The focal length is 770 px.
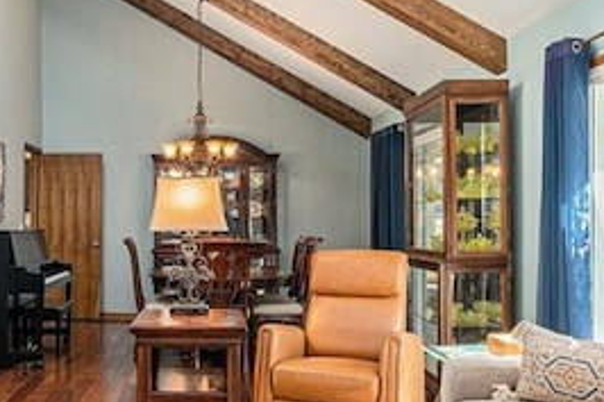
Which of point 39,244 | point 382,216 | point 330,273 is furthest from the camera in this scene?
point 382,216

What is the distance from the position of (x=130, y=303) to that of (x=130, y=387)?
4106 millimetres

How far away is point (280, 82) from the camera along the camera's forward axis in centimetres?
932

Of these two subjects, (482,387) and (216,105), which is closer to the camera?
(482,387)

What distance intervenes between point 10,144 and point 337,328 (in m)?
4.61

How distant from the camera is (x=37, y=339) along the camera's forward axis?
18.9ft

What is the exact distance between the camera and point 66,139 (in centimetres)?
903

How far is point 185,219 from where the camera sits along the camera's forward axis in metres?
3.63

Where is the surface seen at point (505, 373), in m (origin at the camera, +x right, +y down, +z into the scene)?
(0.75, 0.66, 3.06)

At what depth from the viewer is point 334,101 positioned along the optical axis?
928 cm

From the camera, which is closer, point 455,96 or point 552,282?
point 552,282

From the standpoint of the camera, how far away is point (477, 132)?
5.31 metres

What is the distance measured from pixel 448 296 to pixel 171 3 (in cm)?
519

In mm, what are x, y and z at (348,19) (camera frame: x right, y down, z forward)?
(345, -1466, 6419)

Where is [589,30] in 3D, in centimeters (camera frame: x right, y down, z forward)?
(146, -88, 433)

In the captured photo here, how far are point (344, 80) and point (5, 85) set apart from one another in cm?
332

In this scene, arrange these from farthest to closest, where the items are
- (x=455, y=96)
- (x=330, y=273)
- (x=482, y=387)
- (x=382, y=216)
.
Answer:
(x=382, y=216) > (x=455, y=96) > (x=330, y=273) > (x=482, y=387)

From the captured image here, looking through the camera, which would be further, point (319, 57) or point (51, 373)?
point (319, 57)

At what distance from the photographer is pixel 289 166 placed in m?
9.58

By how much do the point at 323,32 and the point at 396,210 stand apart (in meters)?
1.98

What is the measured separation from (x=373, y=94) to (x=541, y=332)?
4.74 meters

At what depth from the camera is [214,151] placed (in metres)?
8.93

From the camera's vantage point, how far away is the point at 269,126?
952 cm
